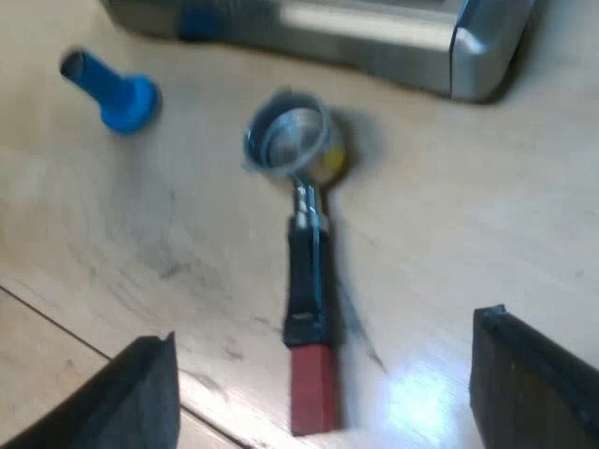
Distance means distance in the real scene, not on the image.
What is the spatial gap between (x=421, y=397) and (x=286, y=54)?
0.835 ft

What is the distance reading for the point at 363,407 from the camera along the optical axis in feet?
1.040

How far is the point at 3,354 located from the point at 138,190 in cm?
15.8

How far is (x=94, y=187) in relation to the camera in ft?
1.467

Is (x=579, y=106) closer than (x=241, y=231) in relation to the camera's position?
Yes

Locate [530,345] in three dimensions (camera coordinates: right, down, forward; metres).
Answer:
(0.036, 0.018, 0.094)

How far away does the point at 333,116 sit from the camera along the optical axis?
385 millimetres

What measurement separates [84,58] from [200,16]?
85 mm

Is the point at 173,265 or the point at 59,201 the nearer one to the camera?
the point at 173,265

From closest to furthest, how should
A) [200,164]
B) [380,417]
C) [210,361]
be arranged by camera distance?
1. [380,417]
2. [210,361]
3. [200,164]

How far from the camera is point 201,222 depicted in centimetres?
39.8

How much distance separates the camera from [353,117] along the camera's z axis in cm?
37.9

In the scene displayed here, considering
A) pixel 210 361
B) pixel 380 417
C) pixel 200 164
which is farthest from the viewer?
pixel 200 164

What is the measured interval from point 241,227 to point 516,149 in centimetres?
17.8

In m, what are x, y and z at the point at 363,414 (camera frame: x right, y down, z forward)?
(0.031, 0.099, 0.316)

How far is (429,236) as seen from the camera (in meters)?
0.334

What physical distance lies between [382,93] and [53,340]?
290mm

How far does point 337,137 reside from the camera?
34.9 centimetres

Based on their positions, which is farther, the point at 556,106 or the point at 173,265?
the point at 173,265

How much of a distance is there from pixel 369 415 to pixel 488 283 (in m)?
0.097

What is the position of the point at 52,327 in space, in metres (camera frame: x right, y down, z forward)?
(-0.185, 0.068, 0.419)

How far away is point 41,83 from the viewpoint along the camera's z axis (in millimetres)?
510

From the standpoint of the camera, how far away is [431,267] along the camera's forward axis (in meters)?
0.327
